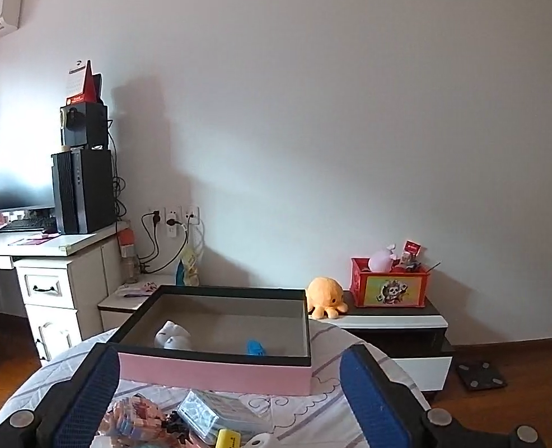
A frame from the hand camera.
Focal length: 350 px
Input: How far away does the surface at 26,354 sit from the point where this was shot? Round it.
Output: 150 centimeters
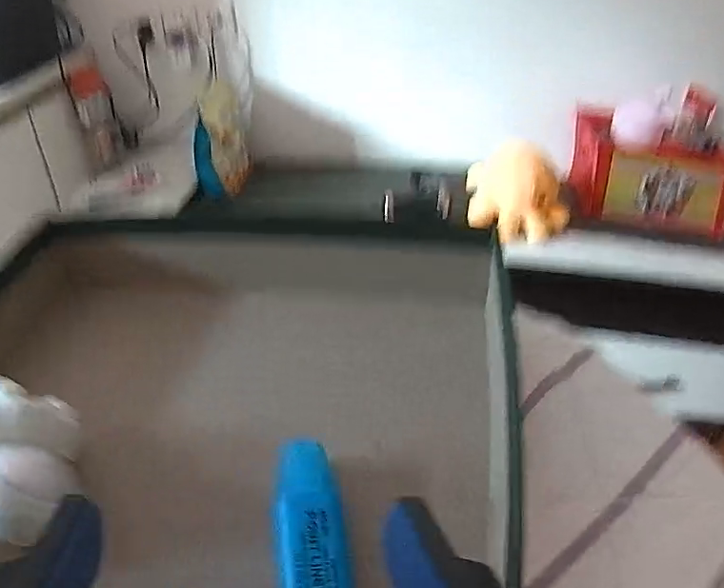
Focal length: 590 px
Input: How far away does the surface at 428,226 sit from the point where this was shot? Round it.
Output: 32 centimeters
